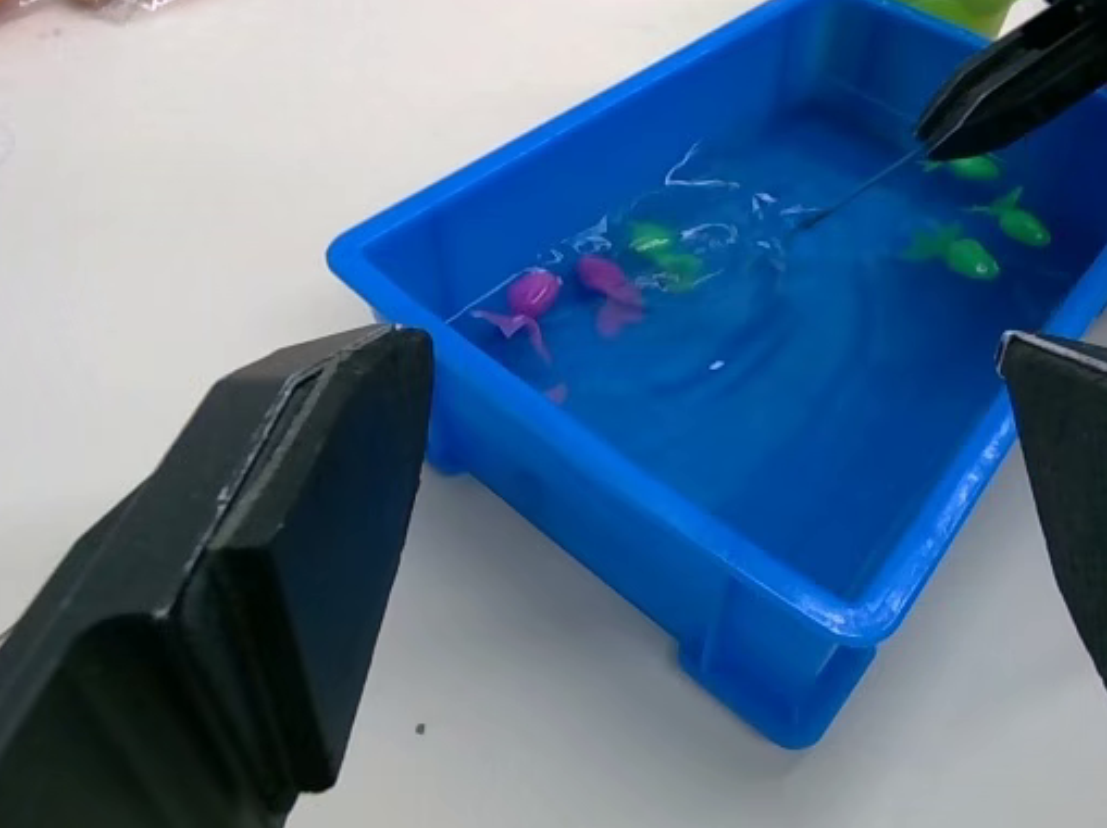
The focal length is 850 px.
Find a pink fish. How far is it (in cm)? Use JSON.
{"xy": [601, 277], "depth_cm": 32.0}
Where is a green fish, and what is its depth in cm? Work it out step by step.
Location: (964, 255)
Endpoints: (915, 237), (994, 260)
Span in the image = √((994 - 915)² + (260 - 237)²) = 82 px
True span ≈ 3.3 cm
Depth = focal length × true span / span in the image = 850 × 3.3 / 82 = 34.2 cm
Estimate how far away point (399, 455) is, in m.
0.085
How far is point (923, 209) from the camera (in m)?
0.369
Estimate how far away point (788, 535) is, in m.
0.258
